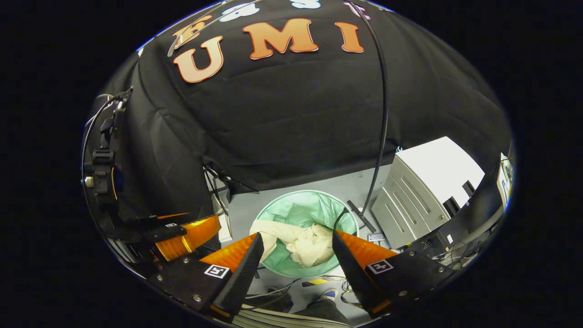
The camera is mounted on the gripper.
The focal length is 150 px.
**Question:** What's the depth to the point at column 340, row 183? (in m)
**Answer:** Roughly 0.985 m

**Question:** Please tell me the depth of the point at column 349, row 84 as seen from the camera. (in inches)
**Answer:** Roughly 25.3 in

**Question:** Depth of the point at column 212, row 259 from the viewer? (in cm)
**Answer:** Roughly 8.1 cm

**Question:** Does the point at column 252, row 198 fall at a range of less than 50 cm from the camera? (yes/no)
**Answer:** No

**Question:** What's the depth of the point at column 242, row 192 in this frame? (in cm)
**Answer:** Roughly 113.7 cm

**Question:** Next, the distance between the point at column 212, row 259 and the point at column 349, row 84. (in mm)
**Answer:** Roughly 912 mm

